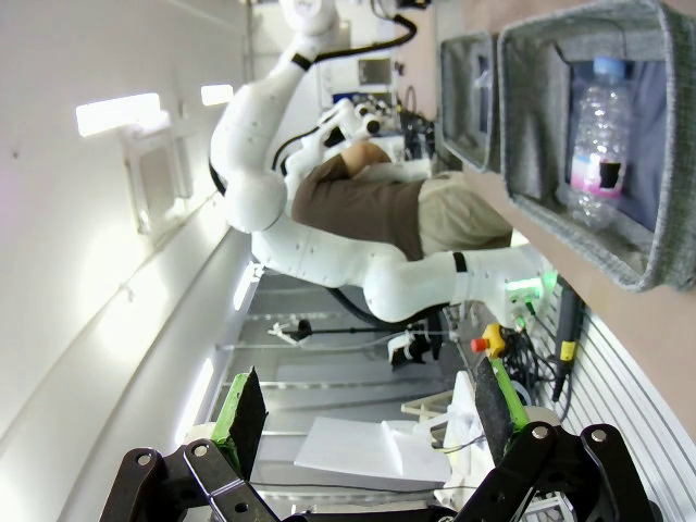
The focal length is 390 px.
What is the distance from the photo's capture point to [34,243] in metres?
1.473

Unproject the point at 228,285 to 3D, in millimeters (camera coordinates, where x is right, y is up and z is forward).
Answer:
(-1318, -154, 4371)

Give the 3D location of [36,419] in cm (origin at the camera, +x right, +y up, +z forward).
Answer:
(-144.3, -68.7, 135.7)

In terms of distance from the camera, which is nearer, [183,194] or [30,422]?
[30,422]

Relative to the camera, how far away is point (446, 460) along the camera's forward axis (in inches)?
36.65

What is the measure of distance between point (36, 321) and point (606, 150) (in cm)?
208.0

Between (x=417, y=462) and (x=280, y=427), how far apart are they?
2854mm

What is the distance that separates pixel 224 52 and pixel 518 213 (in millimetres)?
4803

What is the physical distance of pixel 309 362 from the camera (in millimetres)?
4126

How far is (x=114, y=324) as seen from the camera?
2121mm

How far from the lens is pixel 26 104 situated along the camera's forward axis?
133.6 centimetres

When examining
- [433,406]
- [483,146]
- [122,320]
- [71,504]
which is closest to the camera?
[483,146]

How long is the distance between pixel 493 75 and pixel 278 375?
12.639ft

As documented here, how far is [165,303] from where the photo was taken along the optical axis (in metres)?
2.785

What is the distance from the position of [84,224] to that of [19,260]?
0.553 metres

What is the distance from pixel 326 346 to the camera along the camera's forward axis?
4309 mm

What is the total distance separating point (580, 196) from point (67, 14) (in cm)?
255.5

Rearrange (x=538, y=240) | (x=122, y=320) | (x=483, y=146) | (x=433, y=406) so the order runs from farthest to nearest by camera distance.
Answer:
(x=433, y=406), (x=122, y=320), (x=483, y=146), (x=538, y=240)

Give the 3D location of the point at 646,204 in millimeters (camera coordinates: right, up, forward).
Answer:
(281, 62, 293)

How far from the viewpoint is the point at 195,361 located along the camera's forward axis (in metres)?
3.271

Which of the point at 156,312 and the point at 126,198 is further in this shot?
the point at 156,312

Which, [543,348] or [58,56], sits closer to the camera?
[543,348]

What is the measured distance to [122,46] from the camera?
6.994 feet
